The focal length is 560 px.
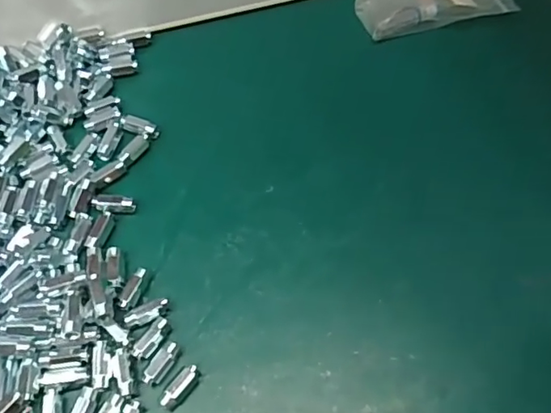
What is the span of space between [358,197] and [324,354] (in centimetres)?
11.0

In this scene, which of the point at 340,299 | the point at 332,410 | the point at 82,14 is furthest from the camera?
the point at 82,14

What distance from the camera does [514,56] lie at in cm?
43.5

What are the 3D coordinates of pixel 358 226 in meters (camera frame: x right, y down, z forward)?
(0.055, 0.013, 0.372)

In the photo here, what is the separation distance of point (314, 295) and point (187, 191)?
0.114 metres

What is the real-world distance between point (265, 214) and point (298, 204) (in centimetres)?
2.4

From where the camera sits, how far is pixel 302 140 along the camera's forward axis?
40.8 centimetres

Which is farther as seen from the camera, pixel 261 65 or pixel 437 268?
pixel 261 65

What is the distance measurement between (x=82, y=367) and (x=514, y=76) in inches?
14.23

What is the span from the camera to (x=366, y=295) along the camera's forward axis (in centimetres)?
34.8

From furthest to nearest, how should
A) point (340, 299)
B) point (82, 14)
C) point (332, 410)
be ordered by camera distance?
point (82, 14) → point (340, 299) → point (332, 410)

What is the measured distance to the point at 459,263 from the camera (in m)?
0.359

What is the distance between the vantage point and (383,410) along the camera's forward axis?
316 millimetres

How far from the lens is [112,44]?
44.3 cm

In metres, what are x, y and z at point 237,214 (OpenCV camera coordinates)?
(-0.026, 0.006, 0.377)

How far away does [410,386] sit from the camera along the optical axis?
1.061 feet

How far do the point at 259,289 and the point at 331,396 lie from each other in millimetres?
76

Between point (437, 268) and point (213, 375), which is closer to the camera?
point (213, 375)

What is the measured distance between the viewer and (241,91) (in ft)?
1.419

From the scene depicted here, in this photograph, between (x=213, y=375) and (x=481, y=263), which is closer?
(x=213, y=375)

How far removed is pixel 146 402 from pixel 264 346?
0.074m

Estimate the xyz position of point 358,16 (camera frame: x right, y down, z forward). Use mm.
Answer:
(69, -157, 472)

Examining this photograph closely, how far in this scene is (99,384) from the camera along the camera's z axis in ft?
1.019
